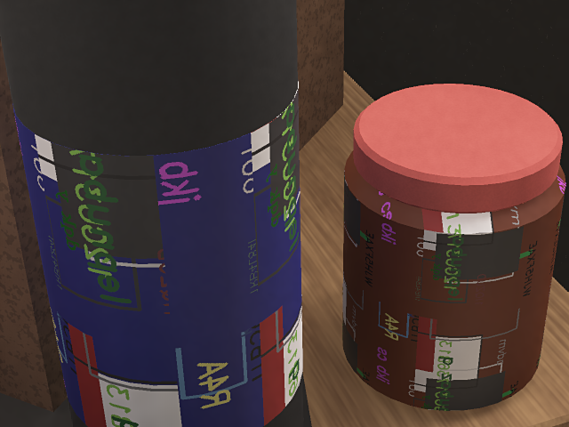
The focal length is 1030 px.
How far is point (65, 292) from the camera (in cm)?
32.4
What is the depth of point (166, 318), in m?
0.314
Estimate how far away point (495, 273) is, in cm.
37.2
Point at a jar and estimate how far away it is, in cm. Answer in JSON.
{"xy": [450, 244], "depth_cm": 36.4}
